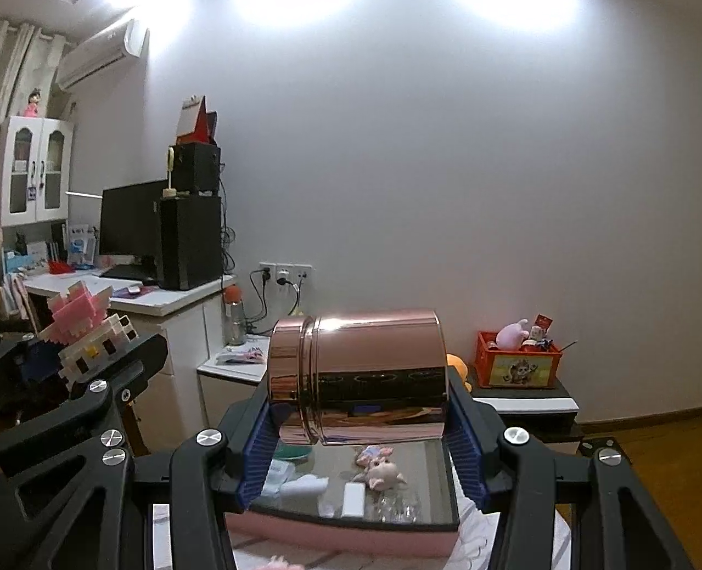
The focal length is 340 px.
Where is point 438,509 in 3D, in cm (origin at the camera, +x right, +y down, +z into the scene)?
(9.7, 25.1, 30.9)

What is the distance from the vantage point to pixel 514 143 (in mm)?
1197

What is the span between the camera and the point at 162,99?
1424 mm

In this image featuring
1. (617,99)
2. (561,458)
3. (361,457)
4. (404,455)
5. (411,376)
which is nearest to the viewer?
(561,458)

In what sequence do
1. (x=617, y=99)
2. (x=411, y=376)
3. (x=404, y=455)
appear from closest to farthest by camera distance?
1. (x=411, y=376)
2. (x=404, y=455)
3. (x=617, y=99)

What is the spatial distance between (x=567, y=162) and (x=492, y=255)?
1.806 ft

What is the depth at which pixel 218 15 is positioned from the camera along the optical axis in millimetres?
1277

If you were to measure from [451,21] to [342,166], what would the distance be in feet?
2.83

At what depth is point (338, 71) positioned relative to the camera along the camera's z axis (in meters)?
1.25

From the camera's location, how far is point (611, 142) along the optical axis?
1.10 m

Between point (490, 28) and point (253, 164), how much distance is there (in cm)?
125.1

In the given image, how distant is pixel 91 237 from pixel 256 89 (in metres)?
1.37

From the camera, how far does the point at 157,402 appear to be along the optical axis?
1107 millimetres

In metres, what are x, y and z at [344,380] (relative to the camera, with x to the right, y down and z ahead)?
(-0.002, 0.025, 0.088)

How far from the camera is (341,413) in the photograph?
8.7cm

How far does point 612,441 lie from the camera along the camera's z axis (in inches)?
48.12

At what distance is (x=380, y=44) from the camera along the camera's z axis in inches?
47.21

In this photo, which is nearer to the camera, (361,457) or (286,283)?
(361,457)

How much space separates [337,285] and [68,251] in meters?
1.88

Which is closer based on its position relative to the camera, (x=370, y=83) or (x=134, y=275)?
(x=370, y=83)

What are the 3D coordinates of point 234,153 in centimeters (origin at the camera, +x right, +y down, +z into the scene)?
(-53.8, -60.1, 141.0)

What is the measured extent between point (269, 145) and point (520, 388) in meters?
1.46
